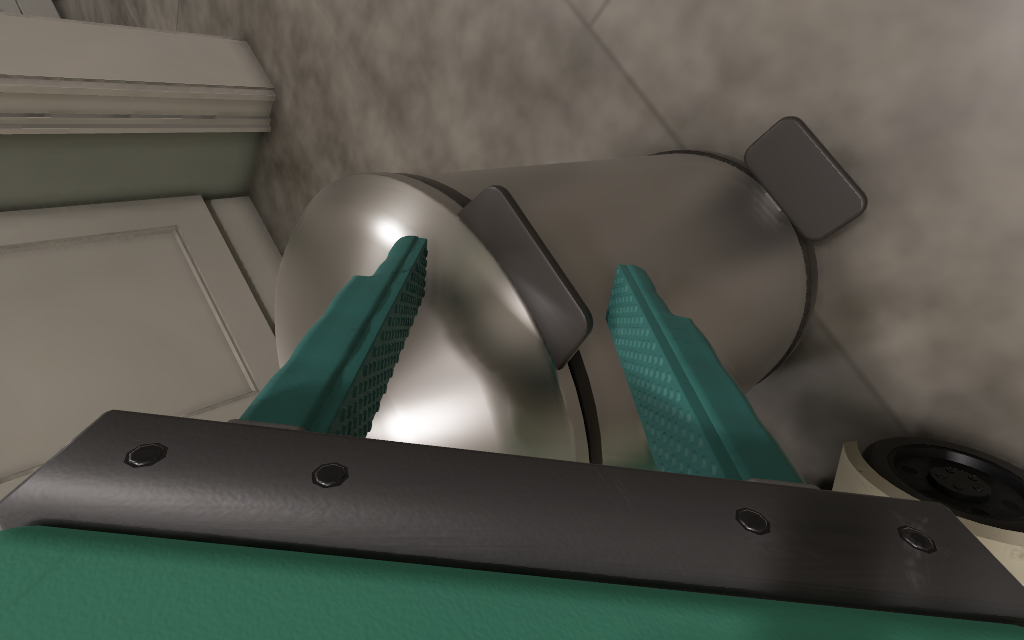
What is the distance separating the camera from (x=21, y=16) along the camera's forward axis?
79.9 cm

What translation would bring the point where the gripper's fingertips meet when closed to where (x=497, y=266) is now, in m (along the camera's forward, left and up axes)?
(0.001, 0.009, 0.005)

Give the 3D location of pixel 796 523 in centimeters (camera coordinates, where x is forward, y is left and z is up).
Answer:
(7.4, -4.0, -2.9)

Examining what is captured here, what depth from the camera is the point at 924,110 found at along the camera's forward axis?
1.251ft

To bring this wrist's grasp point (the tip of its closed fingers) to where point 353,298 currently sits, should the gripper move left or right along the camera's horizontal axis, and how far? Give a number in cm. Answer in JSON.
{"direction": "left", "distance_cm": 4.6}

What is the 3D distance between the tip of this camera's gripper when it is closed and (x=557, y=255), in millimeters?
37

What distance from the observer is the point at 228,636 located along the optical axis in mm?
50

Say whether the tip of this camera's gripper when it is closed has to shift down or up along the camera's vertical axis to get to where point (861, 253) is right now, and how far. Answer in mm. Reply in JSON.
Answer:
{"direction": "up", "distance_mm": 38}

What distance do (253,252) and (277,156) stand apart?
0.216 meters

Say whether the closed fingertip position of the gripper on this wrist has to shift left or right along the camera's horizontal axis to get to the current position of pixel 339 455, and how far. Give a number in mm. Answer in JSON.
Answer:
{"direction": "left", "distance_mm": 27}

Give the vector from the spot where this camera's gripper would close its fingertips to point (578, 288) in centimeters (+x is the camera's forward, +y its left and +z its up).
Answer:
(2.6, -2.7, -0.2)

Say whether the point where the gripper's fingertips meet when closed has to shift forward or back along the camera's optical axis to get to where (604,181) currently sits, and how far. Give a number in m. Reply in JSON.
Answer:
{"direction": "forward", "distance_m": 0.112}

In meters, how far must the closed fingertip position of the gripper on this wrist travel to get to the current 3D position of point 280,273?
0.172

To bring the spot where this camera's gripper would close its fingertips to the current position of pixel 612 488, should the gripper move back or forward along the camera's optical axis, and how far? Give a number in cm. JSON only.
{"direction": "back", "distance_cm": 13.2}

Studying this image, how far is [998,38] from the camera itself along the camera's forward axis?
347 millimetres

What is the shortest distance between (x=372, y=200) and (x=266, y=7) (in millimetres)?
946

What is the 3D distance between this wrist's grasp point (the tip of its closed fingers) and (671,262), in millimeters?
121

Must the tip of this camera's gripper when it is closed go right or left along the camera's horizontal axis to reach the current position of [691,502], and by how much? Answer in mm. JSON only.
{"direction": "right", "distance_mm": 23}

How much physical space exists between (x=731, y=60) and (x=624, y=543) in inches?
19.63

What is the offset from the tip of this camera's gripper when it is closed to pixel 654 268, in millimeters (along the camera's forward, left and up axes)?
(71, -72, 11)
